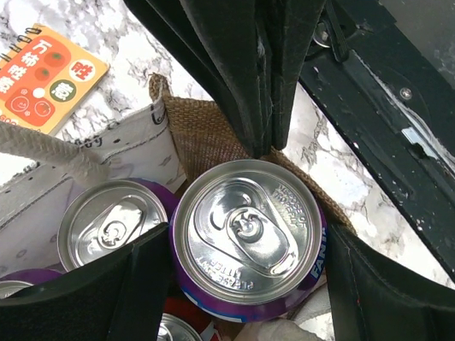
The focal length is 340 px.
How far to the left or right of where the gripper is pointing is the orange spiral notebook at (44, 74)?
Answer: left 0.189 m
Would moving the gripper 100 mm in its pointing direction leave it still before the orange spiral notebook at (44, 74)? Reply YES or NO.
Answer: YES
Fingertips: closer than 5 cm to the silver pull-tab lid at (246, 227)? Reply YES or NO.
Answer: YES
